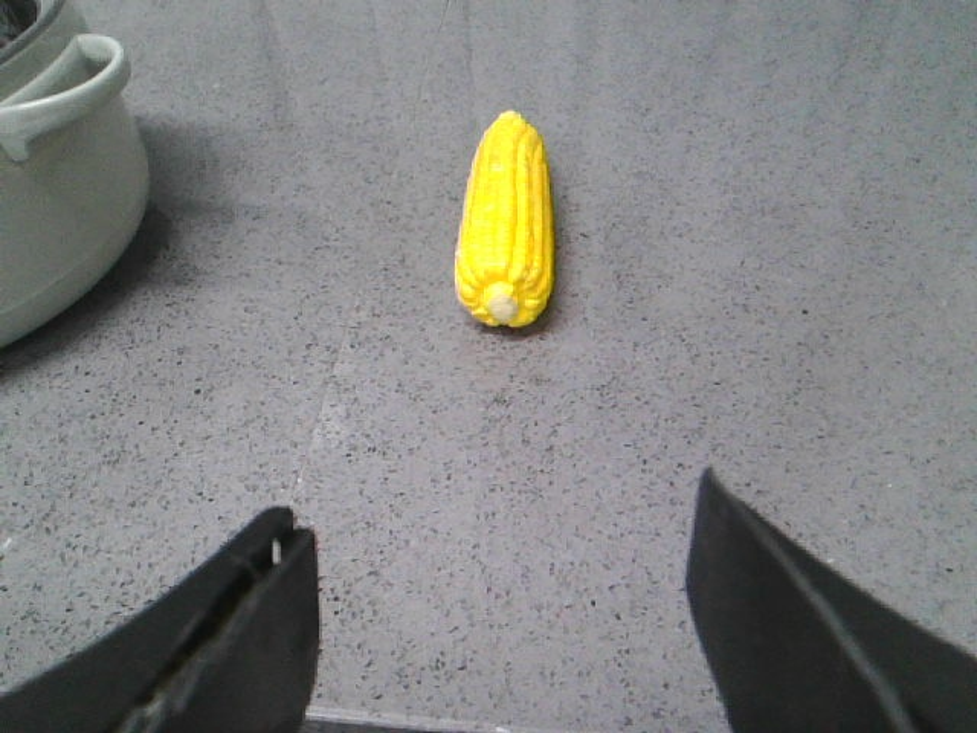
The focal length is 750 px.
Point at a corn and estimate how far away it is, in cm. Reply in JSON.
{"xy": [507, 222], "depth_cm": 37.3}
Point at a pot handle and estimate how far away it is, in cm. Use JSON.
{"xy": [54, 92], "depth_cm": 33.2}
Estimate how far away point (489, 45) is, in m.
0.61
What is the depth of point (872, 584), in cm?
29.0
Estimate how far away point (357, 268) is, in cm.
42.3
